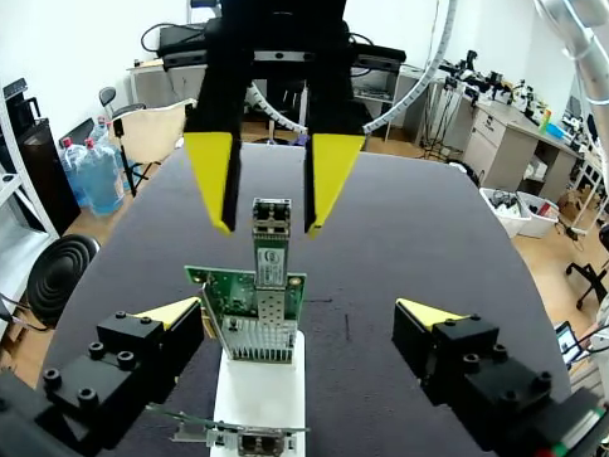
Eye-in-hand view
Judging by eye, the spot at (399, 124) is 266.9 cm from the camera.
The image puts the green card at (259, 305) at a depth of 14.8 cm.
The Euclidean distance from the spot at (423, 42) to the green card at (259, 305) measures 304.6 cm.
